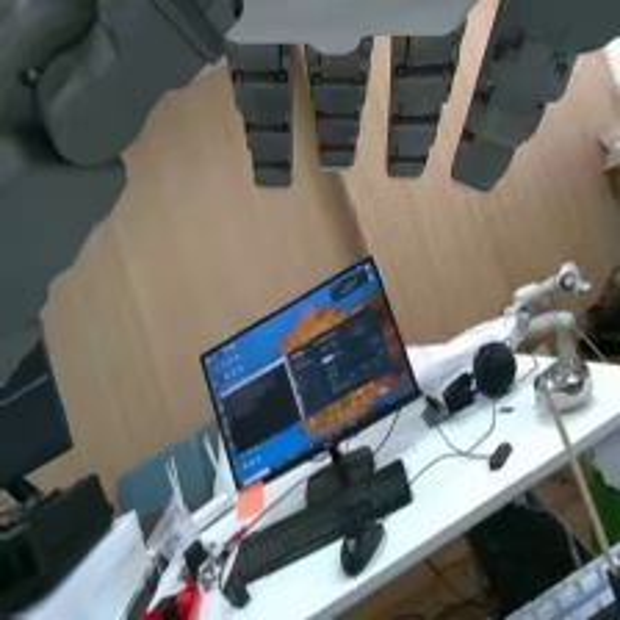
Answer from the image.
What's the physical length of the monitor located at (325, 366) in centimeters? 53.4 cm
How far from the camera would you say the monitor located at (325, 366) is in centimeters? 106.3 cm
